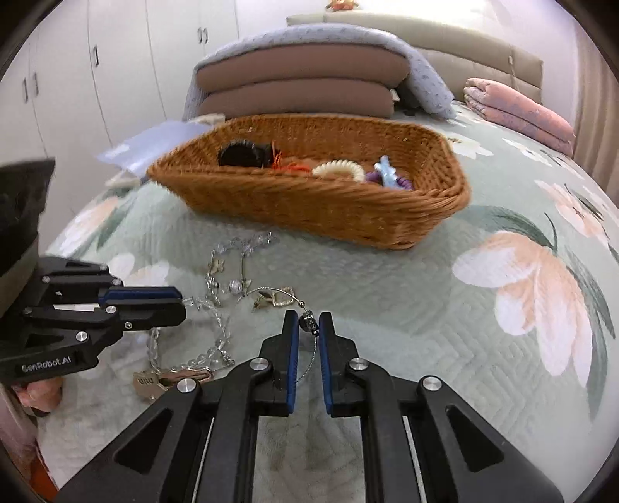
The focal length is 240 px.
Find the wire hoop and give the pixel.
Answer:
(309, 322)

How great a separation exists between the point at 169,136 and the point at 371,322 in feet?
1.828

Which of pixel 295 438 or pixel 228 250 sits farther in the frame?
pixel 228 250

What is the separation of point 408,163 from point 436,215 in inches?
6.25

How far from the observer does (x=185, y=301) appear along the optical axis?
15.6 centimetres

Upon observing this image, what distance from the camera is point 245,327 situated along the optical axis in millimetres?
140

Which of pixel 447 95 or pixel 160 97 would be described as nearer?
pixel 447 95

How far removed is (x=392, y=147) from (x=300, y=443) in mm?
291

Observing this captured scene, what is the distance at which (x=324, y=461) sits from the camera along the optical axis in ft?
0.267

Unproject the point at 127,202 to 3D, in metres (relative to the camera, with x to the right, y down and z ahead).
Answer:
(-0.291, -0.089, 0.294)

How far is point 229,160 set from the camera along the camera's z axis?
218 mm

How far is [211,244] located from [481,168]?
1.327ft

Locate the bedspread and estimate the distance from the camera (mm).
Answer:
(387, 294), 149 mm

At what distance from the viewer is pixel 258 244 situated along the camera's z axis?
191 mm

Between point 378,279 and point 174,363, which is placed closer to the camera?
point 174,363

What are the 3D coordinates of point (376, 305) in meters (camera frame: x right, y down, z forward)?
(0.043, 0.030, 0.144)

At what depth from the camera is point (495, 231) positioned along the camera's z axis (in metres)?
0.183

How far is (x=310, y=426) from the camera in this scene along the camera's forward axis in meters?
0.095

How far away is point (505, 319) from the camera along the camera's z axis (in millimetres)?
121
